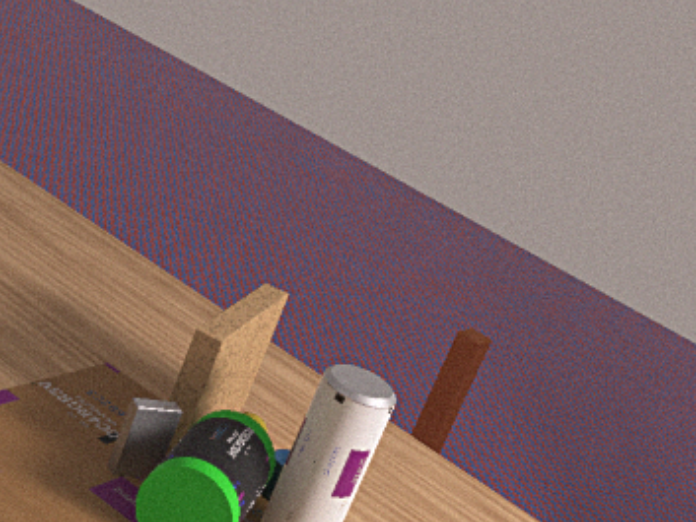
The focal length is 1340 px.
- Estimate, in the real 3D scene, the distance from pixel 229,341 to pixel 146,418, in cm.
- 8.5cm.
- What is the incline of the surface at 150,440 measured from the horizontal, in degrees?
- 90°.
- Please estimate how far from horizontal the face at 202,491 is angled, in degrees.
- 90°.
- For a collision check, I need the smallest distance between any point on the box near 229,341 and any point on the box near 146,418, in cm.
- 1.5cm.
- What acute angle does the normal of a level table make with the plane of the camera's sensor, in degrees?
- 18°.
